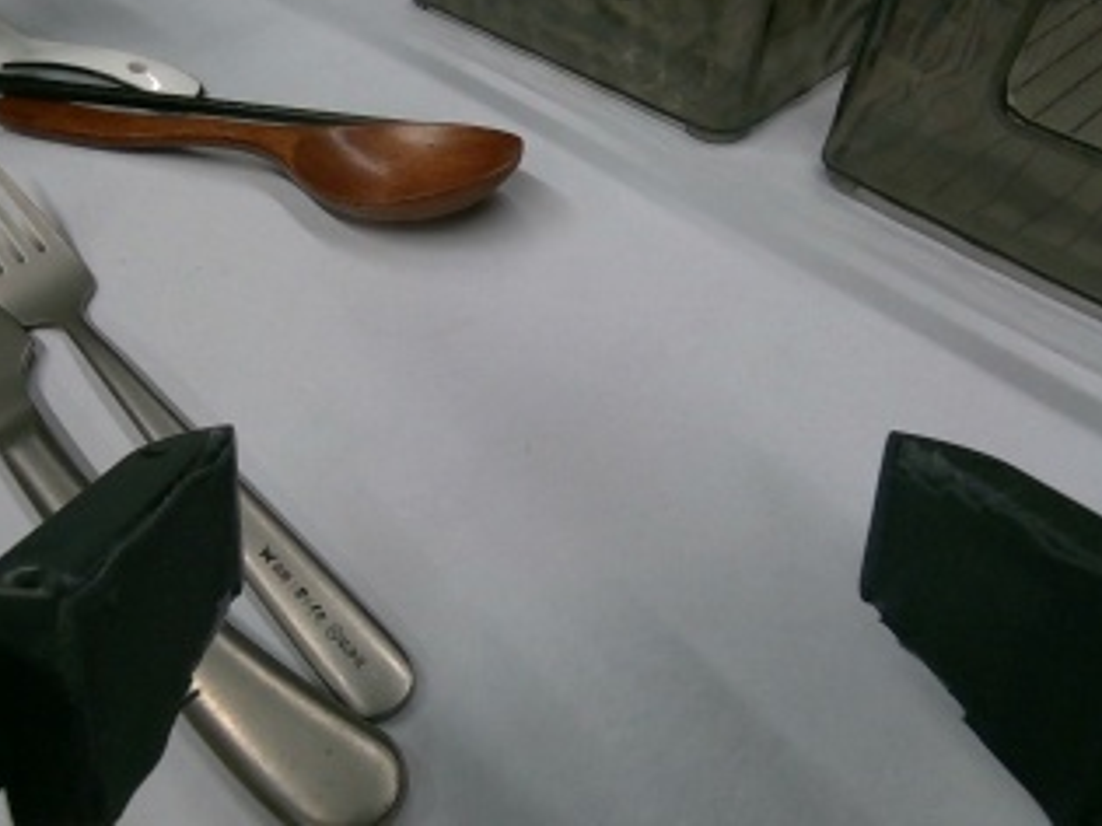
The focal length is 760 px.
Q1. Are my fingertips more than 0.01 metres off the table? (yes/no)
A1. yes

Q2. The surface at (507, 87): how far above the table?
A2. It's 0.000 metres up.

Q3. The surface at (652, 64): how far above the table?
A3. Its height is 0.015 metres.

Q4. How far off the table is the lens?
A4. The camera is at 0.125 metres.

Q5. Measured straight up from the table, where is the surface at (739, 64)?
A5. Its height is 0.022 metres.

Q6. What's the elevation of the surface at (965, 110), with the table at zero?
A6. Its height is 0.029 metres.

